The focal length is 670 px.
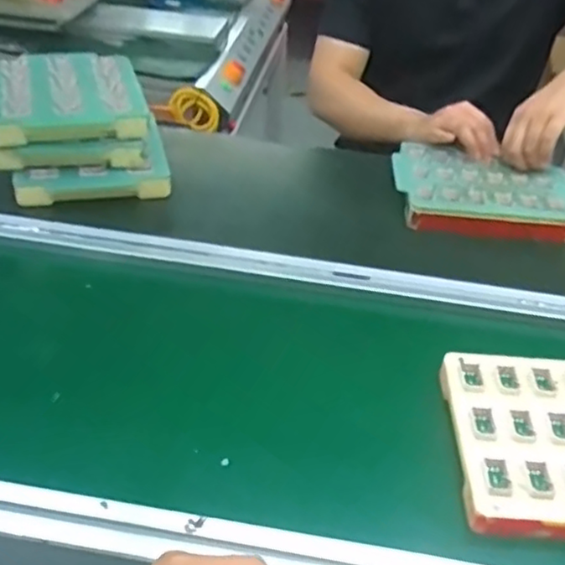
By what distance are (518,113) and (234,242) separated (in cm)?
39.9

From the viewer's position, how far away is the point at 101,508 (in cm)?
47.1

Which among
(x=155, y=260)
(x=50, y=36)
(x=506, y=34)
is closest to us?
(x=155, y=260)

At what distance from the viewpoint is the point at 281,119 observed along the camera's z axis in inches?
77.57

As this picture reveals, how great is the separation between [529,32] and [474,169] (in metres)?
0.319

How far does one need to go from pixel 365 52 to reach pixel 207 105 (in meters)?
0.277

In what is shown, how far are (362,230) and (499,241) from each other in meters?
0.165

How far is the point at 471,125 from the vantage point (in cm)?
89.3

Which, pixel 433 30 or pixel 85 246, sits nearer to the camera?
pixel 85 246

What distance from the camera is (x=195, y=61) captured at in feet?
4.309

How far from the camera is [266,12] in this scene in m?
1.532

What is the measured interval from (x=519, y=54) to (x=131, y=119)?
0.632 metres

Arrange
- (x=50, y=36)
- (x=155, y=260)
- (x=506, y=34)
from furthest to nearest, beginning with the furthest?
(x=50, y=36)
(x=506, y=34)
(x=155, y=260)

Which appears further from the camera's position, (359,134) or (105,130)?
(359,134)

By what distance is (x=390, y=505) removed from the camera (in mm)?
879

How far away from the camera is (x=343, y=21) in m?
1.150

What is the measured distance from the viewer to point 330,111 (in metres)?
1.079

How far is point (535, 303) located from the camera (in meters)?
0.703

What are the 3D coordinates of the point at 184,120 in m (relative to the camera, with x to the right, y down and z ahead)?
(-0.160, -0.263, 1.130)

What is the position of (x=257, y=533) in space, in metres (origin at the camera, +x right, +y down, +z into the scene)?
(-0.018, 0.180, 0.464)

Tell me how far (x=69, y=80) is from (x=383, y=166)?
0.406m

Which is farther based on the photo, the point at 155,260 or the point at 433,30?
the point at 433,30

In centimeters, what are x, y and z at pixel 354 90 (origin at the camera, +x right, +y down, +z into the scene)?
(11.1, -29.4, 107.1)
